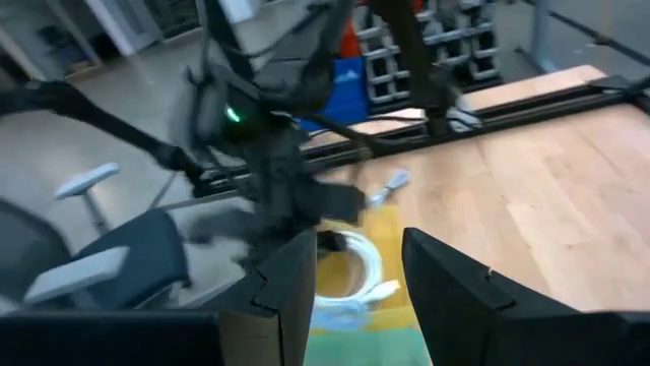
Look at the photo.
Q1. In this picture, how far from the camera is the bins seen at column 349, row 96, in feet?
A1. 7.6 feet.

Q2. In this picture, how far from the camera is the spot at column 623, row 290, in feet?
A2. 1.3 feet.

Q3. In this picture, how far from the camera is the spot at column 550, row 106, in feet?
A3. 2.3 feet.

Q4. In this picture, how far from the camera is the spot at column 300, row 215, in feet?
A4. 1.0 feet.

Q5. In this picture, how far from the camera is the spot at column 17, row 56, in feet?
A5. 17.0 feet.

